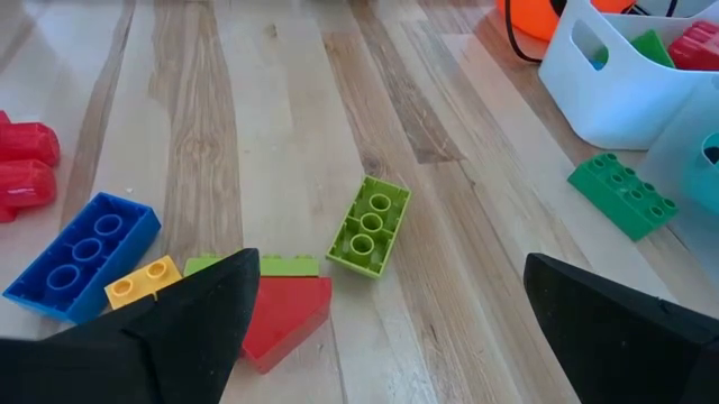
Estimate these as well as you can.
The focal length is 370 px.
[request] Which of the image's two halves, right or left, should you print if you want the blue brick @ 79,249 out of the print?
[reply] right
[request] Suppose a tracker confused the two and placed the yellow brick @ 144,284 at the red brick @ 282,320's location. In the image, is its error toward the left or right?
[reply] right
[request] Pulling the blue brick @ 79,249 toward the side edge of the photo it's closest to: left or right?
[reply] left
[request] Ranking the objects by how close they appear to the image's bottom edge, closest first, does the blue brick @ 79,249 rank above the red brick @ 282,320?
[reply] no
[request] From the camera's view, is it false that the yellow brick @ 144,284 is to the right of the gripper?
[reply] yes
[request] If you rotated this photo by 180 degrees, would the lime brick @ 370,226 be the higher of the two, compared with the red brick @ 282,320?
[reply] no
